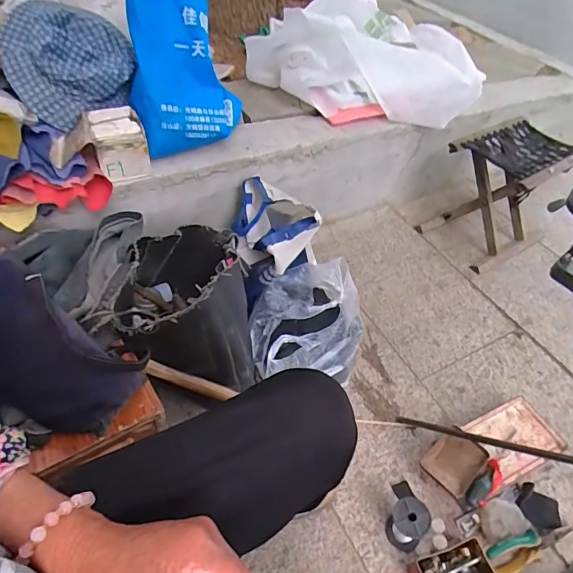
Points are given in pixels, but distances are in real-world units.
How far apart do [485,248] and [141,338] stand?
0.959m

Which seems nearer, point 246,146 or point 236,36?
point 246,146

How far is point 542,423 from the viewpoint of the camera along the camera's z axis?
846 millimetres

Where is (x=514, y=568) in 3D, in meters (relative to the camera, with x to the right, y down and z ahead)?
(0.370, 0.457, 0.706)

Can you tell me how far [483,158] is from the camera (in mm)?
1096

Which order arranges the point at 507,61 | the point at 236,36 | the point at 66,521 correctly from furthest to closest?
the point at 236,36 > the point at 507,61 > the point at 66,521

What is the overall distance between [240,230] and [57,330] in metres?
0.555

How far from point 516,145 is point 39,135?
1118mm

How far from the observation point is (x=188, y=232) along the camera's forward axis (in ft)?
3.144

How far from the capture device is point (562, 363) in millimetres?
978

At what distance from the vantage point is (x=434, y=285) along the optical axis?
1154mm

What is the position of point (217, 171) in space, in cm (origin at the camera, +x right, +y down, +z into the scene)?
(-16.7, -27.9, 109.3)

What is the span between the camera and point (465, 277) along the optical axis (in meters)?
1.170

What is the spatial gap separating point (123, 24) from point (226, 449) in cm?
126.5

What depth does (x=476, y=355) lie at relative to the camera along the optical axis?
100.4 centimetres

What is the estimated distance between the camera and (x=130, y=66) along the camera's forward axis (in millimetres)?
1113

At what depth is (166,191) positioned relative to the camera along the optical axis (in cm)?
108.0

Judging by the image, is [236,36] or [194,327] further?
[236,36]

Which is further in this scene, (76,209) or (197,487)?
(76,209)

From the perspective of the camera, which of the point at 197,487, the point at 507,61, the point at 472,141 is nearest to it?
the point at 197,487

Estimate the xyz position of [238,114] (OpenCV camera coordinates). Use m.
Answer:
(-0.122, -0.442, 1.156)

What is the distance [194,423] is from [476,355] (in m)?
0.788

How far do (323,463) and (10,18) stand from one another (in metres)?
1.394
